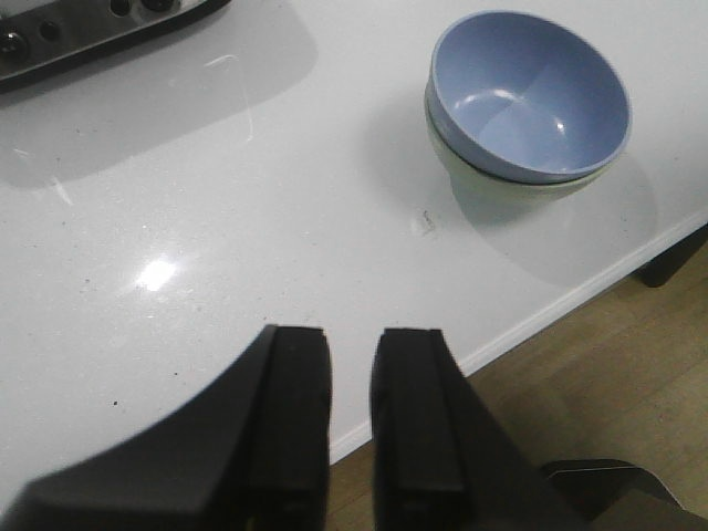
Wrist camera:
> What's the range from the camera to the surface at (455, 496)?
72 millimeters
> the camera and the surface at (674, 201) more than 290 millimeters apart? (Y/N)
Y
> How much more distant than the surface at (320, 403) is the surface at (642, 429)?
999 millimeters
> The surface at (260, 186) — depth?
400 millimeters
